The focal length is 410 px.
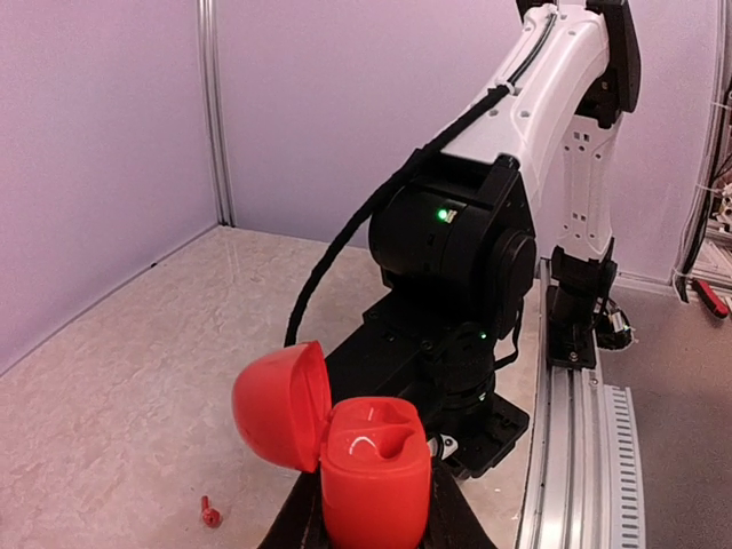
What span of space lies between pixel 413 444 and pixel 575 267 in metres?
0.487

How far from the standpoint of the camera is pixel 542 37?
8.74 inches

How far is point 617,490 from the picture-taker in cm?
30.8

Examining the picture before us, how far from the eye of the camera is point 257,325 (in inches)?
22.40

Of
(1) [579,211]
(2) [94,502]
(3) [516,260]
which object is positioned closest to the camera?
(3) [516,260]

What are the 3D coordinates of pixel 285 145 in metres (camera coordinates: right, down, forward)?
(-0.177, -0.279, 0.829)

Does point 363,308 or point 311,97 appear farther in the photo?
point 311,97

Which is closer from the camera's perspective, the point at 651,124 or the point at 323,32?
the point at 651,124

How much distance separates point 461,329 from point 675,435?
0.380m

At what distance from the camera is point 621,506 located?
0.957 feet

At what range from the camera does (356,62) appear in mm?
691

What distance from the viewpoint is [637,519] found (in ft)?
0.900

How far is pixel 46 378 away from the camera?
440 millimetres

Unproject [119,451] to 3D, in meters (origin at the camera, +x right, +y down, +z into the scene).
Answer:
(-0.272, 0.193, 0.356)

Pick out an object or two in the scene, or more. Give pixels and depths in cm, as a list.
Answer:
- red charging case (375, 475): 6.0 cm

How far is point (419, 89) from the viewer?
2.222 ft

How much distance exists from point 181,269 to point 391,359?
0.638m

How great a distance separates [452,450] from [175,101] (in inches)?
32.54
